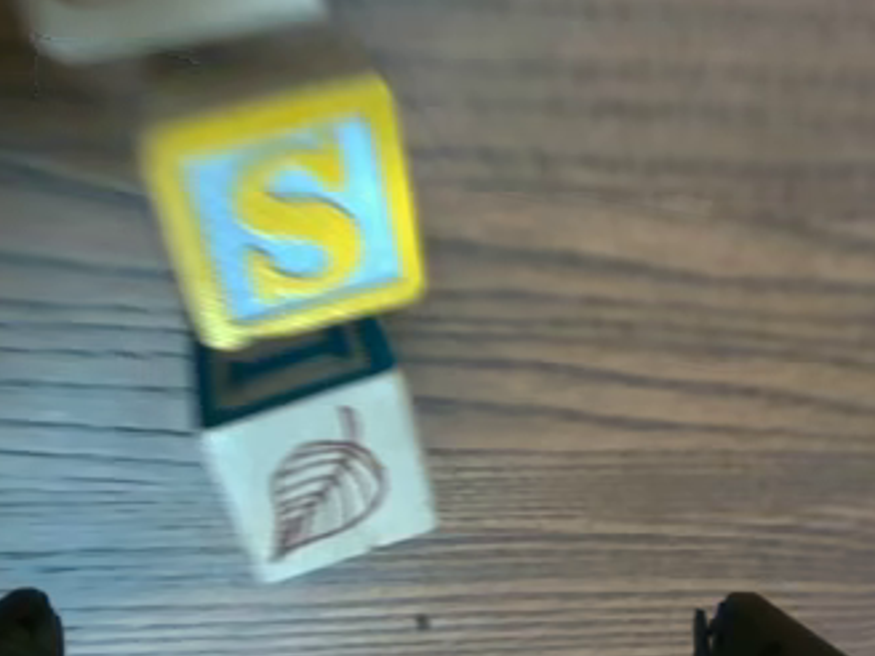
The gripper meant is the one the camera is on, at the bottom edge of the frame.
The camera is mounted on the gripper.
> How far is the leaf drawing @ (326, 481) from me, looking through this camera (mm)?
129 millimetres
